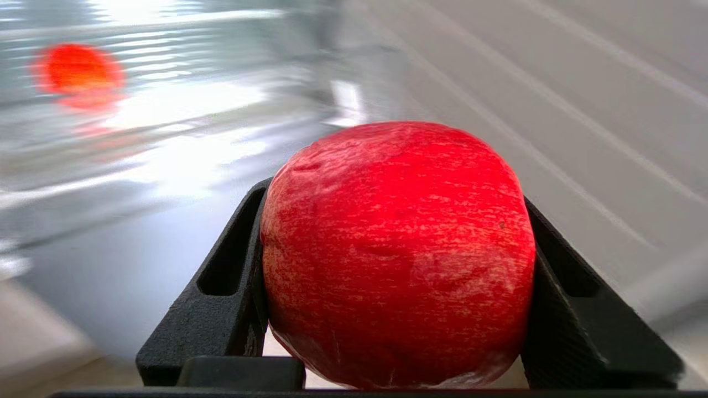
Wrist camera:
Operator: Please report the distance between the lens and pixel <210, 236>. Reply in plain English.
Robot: Pixel <210, 236> appears at a camera distance of 0.761 metres.
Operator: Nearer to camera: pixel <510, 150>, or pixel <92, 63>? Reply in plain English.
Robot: Out of pixel <510, 150> and pixel <92, 63>, closest to the camera is pixel <510, 150>.
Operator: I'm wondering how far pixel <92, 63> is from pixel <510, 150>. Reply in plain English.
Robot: The vector from pixel <510, 150> to pixel <92, 63> has a length of 0.535 metres.
